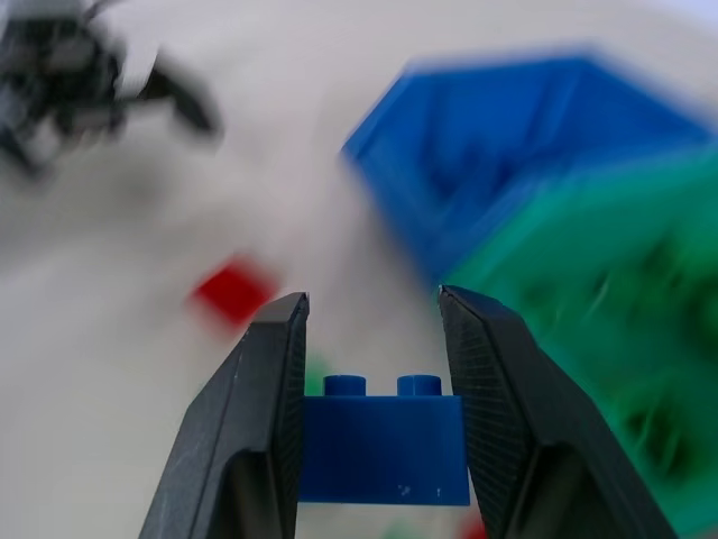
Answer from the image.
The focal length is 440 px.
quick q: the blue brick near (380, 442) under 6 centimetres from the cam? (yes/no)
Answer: no
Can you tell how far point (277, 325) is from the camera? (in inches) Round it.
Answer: Approximately 3 inches.
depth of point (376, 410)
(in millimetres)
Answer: Maybe 86 millimetres.
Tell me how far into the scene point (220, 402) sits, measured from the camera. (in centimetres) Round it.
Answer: It's 7 centimetres away.
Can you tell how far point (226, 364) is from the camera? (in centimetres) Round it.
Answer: That's 7 centimetres.
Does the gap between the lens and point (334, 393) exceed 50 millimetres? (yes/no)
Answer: yes
